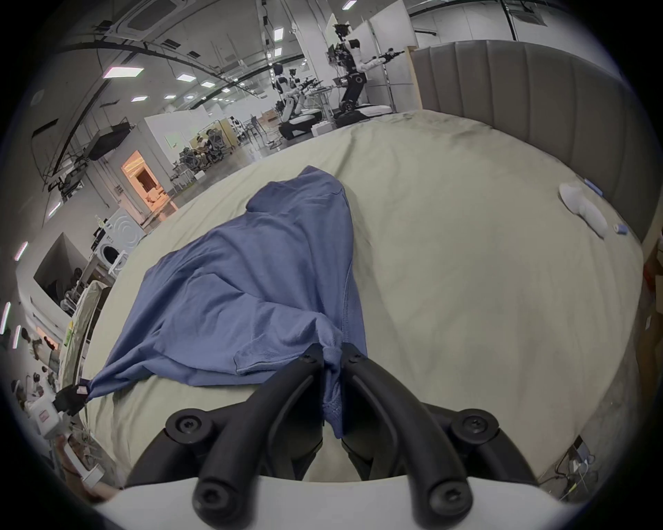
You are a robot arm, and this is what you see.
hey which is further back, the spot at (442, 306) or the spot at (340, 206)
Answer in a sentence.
The more distant is the spot at (340, 206).

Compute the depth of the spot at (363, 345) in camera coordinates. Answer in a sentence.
It's roughly 162 millimeters from the lens.

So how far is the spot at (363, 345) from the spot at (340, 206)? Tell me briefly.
approx 200 millimeters

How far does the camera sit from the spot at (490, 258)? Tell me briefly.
174 millimeters.

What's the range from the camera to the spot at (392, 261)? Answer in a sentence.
It's about 216 millimeters away.

